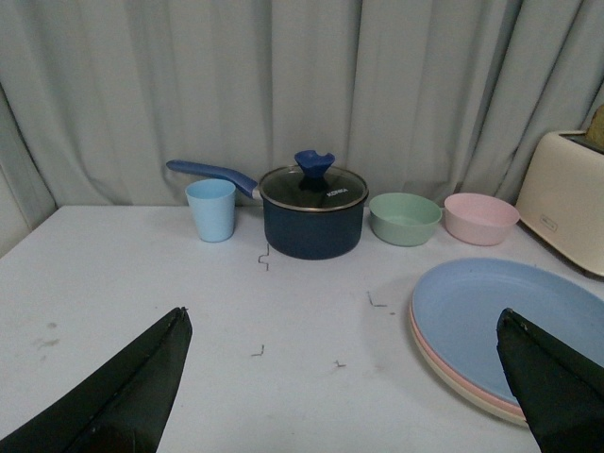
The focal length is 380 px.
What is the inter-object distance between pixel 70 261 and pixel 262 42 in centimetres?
43.0

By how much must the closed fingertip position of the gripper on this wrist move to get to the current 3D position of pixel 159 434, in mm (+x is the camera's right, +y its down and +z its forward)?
(-42, 25, -16)

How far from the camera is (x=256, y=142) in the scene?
622 mm

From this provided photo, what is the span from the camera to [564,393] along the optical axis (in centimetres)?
7.7

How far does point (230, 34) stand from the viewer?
0.528 m

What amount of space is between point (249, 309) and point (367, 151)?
332 mm

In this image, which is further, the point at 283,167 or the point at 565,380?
the point at 283,167

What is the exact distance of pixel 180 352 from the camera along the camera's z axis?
0.310ft

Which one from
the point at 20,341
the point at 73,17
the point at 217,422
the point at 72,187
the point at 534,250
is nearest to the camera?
the point at 217,422

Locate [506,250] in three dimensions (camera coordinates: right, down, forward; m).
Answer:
(0.329, 0.030, 0.602)

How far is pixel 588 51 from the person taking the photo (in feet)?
1.793

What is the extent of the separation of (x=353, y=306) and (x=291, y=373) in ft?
0.421

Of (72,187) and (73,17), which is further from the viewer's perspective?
(72,187)

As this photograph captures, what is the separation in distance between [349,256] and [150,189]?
37.3cm

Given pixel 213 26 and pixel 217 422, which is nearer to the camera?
pixel 217 422

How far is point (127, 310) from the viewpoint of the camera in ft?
1.551

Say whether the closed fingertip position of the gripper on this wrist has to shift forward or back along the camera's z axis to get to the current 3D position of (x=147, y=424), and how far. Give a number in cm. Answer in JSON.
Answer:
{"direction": "back", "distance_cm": 2.2}

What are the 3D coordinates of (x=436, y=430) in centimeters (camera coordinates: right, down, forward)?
(12.1, 17.9, 33.6)

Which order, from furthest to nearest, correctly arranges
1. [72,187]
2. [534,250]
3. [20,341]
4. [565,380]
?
[72,187]
[534,250]
[20,341]
[565,380]

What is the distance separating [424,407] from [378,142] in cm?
41.4

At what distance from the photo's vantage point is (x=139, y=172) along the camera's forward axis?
2.115 feet

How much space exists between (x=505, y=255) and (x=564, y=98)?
26.4 centimetres

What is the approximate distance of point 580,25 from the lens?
52.8 cm

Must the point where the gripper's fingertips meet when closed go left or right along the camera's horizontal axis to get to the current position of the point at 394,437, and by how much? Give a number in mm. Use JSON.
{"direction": "right", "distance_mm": 73}

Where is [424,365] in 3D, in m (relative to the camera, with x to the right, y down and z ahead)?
(0.130, 0.142, 0.399)

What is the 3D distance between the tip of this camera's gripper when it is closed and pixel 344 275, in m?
0.443

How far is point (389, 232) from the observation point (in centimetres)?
59.9
